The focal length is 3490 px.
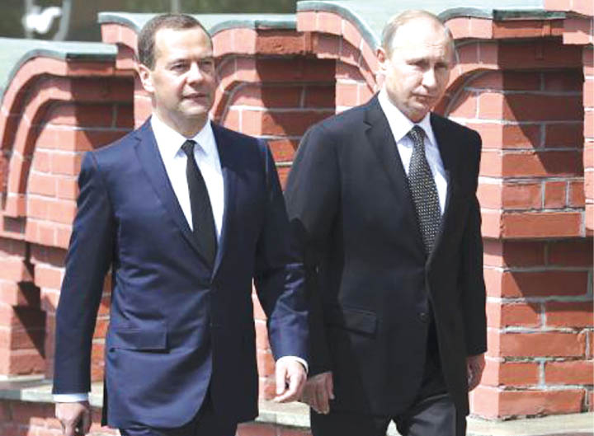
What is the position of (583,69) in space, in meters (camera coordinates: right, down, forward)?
(0.93, -0.48, 11.32)

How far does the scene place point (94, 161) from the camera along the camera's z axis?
30.3 ft

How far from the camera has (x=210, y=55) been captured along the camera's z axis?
9078 millimetres

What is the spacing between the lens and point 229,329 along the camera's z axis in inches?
362

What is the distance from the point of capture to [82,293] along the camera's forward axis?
920 cm

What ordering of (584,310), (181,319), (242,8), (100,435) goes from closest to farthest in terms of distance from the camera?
1. (181,319)
2. (584,310)
3. (100,435)
4. (242,8)

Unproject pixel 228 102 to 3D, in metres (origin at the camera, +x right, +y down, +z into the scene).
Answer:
(-0.26, -0.45, 13.46)

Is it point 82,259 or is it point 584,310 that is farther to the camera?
point 584,310

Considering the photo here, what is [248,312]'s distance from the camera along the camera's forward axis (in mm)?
9297

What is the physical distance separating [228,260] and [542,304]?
3010mm

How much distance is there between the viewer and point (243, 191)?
30.4ft

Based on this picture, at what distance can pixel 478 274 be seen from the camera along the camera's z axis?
389 inches

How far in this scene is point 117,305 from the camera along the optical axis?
30.3ft

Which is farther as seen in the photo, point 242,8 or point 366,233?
point 242,8

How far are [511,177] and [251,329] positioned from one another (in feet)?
8.65

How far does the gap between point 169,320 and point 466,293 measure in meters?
1.12

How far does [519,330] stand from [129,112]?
140 inches

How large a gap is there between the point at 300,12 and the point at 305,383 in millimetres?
3572

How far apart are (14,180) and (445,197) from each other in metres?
5.90

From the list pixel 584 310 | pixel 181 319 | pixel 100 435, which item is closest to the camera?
pixel 181 319

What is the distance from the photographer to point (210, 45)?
910 centimetres

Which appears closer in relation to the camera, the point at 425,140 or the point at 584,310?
the point at 425,140

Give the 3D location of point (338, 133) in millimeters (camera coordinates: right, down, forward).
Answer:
(116, -237, 9735)
